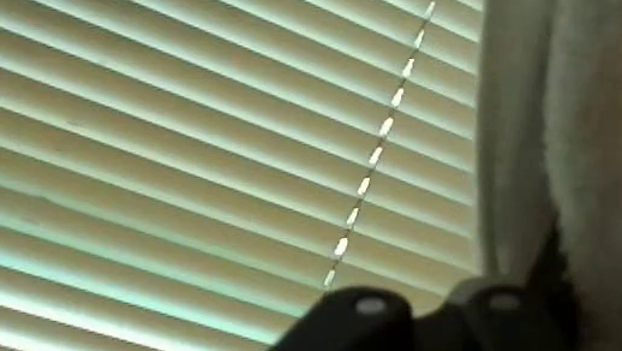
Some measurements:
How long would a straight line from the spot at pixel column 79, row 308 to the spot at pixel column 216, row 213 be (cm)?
9.3 centimeters
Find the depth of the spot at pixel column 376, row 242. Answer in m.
0.572 meters.
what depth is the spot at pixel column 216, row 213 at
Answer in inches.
21.6 inches.
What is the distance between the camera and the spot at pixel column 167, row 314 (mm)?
It's roughly 547 millimeters from the lens.
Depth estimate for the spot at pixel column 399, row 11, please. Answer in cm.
It's about 55.9 centimeters away.
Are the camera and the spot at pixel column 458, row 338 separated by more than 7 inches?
Nope.
